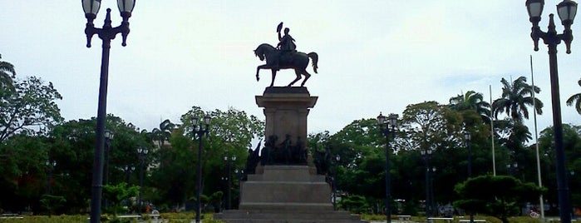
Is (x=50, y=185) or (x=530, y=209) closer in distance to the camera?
(x=50, y=185)

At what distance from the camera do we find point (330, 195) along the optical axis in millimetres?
26562

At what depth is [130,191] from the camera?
25031mm

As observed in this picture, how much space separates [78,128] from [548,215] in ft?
147

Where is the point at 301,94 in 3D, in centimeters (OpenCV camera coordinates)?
(49, -77, 2822)

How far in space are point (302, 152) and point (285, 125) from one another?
62.6 inches

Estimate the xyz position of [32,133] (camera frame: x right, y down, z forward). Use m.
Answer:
(-16.17, 1.38, 39.03)

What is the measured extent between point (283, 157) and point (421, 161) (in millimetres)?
30231

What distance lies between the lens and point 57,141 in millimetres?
45219

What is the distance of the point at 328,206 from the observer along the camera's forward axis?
25.7m

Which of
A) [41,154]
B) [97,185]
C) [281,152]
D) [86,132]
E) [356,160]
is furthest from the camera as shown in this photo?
[356,160]

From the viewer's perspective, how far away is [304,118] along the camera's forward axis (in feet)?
93.1

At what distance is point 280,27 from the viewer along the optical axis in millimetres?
29109

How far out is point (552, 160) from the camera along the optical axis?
60094 mm

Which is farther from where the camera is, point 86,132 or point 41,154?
point 86,132

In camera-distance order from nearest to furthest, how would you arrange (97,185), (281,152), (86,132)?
(97,185) → (281,152) → (86,132)

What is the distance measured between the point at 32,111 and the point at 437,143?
3453 cm

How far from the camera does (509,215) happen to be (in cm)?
1878

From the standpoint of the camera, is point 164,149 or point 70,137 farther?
point 164,149

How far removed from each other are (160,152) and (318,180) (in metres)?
52.6

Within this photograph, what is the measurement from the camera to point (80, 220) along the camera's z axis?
2822 centimetres

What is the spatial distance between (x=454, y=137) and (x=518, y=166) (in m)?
8.46

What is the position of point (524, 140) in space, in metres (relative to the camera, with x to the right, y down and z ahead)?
(23.98, 2.93, 63.62)
